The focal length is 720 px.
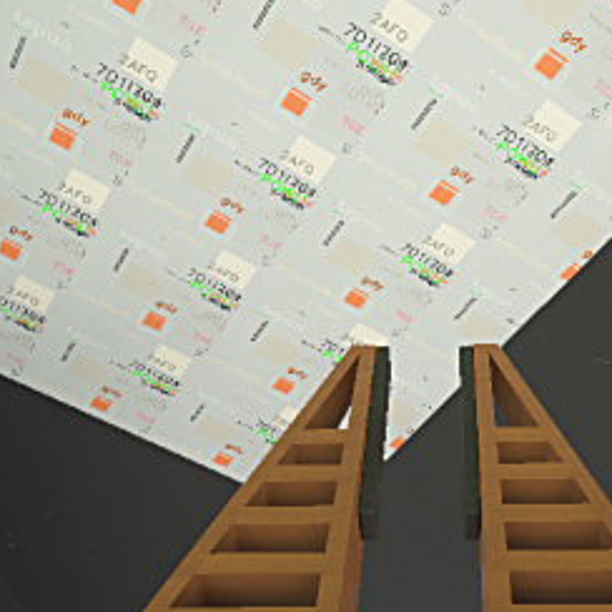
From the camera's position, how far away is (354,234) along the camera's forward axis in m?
0.246

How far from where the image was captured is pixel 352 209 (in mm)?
240

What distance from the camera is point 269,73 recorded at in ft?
0.704

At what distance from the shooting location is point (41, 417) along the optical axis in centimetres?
33.9

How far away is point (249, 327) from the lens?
0.284 m

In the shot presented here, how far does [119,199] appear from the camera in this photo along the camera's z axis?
0.842 ft
